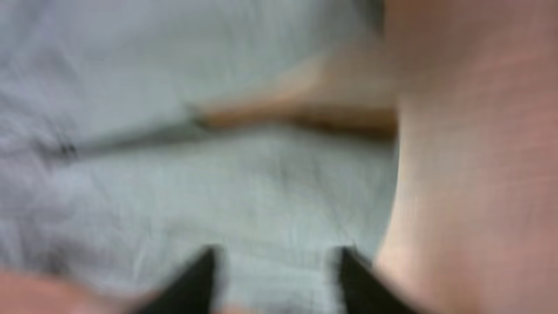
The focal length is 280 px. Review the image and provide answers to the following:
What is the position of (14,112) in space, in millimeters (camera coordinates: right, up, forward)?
(-254, 42, 272)

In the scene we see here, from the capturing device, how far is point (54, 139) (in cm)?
28.0

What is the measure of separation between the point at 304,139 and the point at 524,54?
123 millimetres

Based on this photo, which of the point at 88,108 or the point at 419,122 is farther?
the point at 88,108

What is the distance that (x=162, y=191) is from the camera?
0.919 ft

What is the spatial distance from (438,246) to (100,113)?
302 mm

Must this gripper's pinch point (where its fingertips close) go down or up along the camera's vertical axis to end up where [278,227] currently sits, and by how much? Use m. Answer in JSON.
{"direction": "down", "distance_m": 0.031}

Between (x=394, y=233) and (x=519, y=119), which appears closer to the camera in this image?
(x=519, y=119)

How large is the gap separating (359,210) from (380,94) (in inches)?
3.86

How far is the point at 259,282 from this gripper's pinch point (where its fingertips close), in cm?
26.8

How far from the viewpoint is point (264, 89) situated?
18.5cm

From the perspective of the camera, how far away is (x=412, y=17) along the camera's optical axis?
0.139 m

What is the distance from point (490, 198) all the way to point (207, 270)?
19.9 cm

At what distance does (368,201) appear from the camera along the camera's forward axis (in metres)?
0.216

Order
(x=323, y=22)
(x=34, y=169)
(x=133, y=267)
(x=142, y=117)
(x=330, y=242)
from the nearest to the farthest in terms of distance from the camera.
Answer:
1. (x=323, y=22)
2. (x=142, y=117)
3. (x=330, y=242)
4. (x=34, y=169)
5. (x=133, y=267)

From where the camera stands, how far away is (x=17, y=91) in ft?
0.827

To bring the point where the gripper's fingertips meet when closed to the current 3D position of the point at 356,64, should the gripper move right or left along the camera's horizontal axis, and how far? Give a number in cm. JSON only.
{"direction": "right", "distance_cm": 4.5}

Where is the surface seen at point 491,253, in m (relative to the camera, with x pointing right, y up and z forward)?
(0.166, -0.075, 0.217)

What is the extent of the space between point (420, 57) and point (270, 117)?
97mm

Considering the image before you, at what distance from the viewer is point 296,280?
1.020 feet

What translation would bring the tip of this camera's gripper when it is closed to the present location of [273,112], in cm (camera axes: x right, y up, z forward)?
(-0.2, 6.5, 9.9)

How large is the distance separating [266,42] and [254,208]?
14.5cm

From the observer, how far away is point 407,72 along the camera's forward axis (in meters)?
0.155

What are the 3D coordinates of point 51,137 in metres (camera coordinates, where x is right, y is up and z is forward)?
(-0.225, 0.018, 0.280)

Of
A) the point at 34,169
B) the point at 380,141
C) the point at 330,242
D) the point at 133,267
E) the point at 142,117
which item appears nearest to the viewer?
the point at 380,141

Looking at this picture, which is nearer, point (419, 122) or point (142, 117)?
point (419, 122)

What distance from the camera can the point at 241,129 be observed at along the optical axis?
20.9 cm
